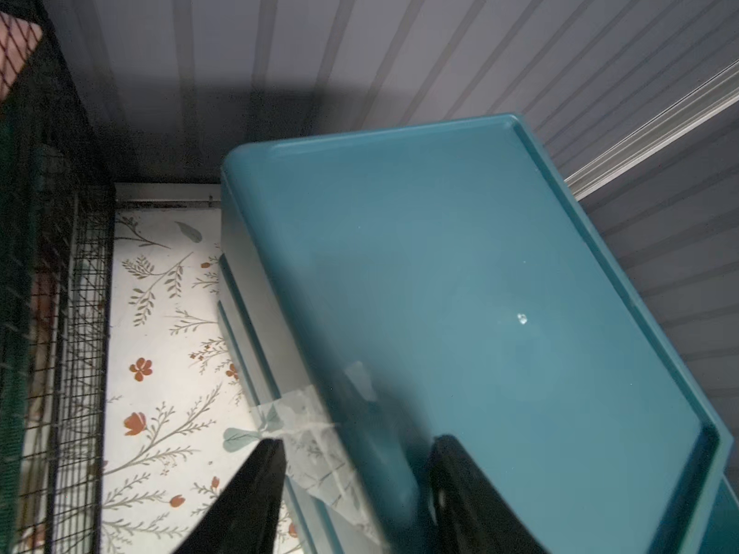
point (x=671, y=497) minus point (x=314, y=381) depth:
4.0 centimetres
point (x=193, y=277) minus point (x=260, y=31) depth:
5.9 centimetres
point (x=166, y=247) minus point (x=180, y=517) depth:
6.3 centimetres
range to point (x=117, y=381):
24.0 centimetres
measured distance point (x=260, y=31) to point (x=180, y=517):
35.4 centimetres
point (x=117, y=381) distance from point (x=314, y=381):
24.0 centimetres
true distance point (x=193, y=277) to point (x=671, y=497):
34.7 centimetres
